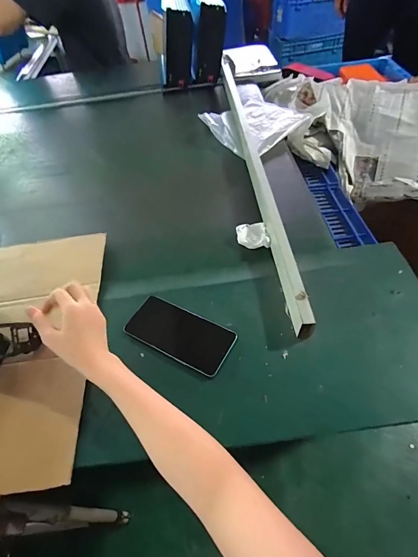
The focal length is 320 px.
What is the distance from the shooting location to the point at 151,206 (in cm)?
85.2

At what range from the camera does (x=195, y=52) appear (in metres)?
0.96

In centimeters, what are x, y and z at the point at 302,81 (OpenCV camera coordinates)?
(26.4, -55.6, 91.1)

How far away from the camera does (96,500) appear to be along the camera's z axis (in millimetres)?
728

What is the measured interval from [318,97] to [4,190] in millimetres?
865

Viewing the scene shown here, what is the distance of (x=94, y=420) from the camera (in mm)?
407

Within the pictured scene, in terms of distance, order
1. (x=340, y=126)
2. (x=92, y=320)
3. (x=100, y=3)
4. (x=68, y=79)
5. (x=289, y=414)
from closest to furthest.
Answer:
(x=289, y=414) → (x=92, y=320) → (x=340, y=126) → (x=100, y=3) → (x=68, y=79)

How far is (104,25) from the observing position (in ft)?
3.73

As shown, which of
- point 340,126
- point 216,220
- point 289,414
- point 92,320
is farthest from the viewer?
point 340,126

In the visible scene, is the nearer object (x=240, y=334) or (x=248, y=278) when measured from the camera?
(x=240, y=334)

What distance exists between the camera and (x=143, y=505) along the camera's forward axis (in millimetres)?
917

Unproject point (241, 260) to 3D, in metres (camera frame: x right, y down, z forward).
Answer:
(0.059, -0.031, 0.562)

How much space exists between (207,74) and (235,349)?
36.03 inches

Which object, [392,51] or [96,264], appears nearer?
[96,264]

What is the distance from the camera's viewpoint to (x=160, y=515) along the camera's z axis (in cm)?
91.2

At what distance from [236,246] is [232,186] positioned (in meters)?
0.18

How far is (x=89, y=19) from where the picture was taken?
1.10 metres

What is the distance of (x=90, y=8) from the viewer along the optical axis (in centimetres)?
108.8

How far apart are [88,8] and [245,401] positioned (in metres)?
1.34

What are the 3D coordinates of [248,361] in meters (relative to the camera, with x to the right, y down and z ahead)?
(0.055, 0.118, 0.438)

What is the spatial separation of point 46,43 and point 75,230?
1.45 m

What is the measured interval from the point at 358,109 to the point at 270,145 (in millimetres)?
315
